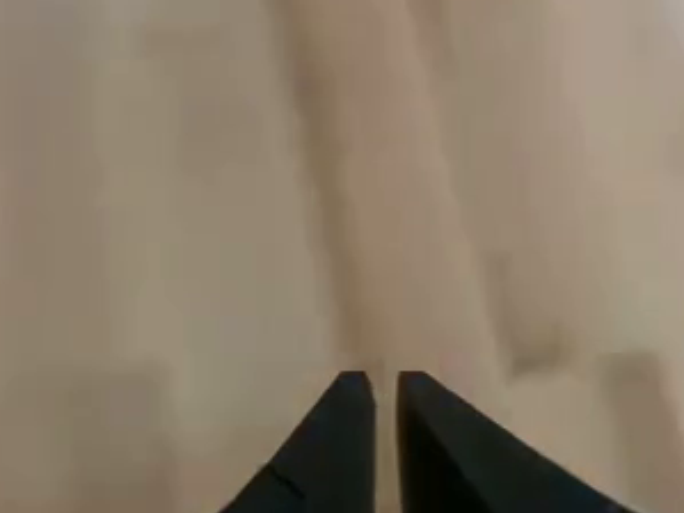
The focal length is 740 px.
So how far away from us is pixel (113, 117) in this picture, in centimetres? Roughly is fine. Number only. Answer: 19
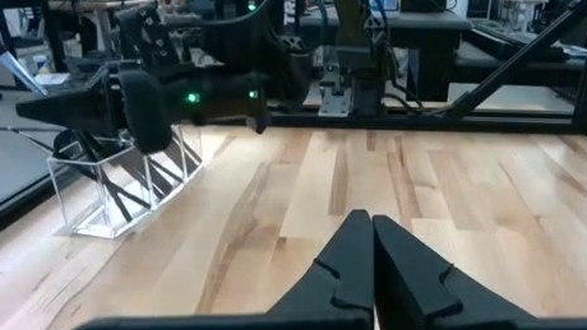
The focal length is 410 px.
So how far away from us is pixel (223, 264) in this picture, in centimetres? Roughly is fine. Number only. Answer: 37
